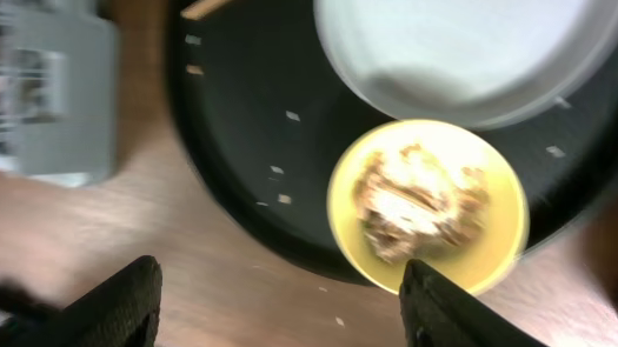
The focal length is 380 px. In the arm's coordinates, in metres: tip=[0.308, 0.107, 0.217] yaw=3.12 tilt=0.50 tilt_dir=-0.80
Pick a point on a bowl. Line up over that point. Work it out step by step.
Bowl: at (476, 266)
Going straight down, the gripper lands at: (379, 163)
Error right in the image ≈ 0.066 m
Error up in the image ≈ -0.065 m
Image right, in the arm's axes = (cos(yaw), sin(yaw)) = (cos(3.12), sin(3.12)) = (-1.000, 0.022)
Image up, in the arm's axes = (-sin(yaw), cos(yaw)) = (-0.022, -1.000)
Move = error right · image right + error up · image up = 0.066 · (-1.000, 0.022) + (-0.065) · (-0.022, -1.000) = (-0.065, 0.066) m
Target = tip + move = (0.308, 0.107) + (-0.065, 0.066) = (0.243, 0.173) m
Distance to move = √((-0.065)² + 0.066²) = 0.093 m
Lined up before the move (within 0.02 m)? 0.093 ≥ 0.02, so no
